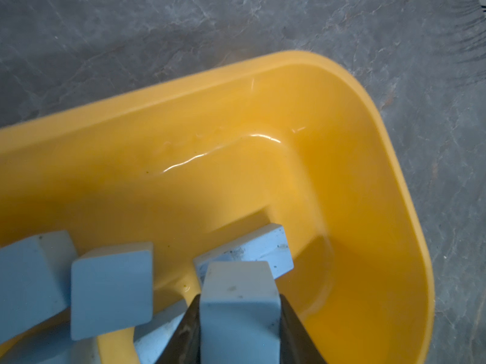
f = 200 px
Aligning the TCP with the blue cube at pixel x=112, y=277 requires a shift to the left.
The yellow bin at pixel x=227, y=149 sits 85 mm from the gripper's fingertips.
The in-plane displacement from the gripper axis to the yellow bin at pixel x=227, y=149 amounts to 8 mm left and 44 mm up.
